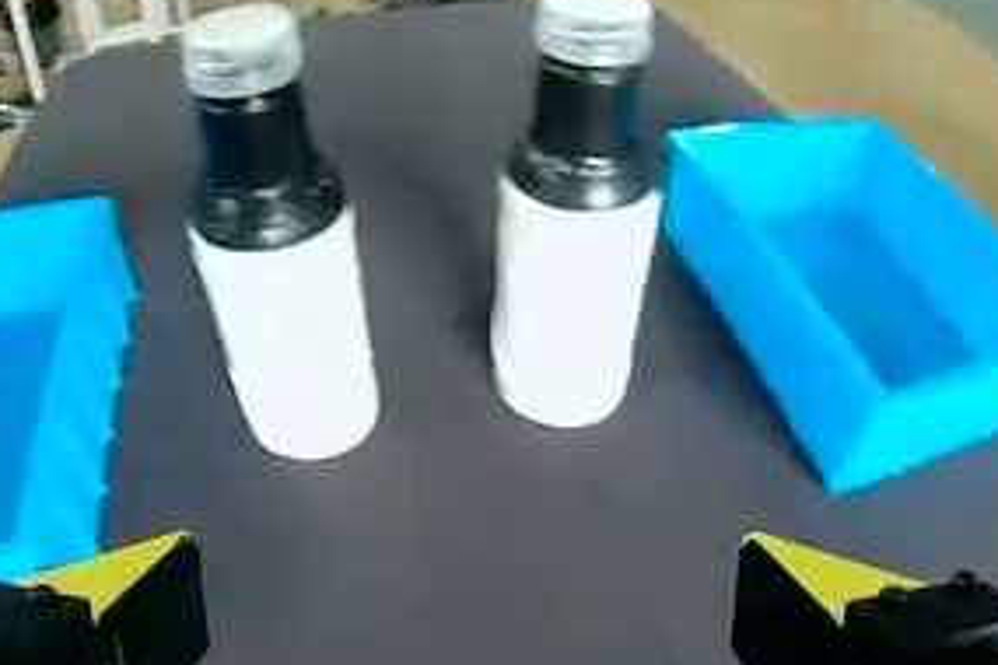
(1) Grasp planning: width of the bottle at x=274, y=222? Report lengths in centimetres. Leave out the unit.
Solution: 6.2
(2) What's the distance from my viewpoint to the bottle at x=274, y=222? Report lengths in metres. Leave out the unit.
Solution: 0.248
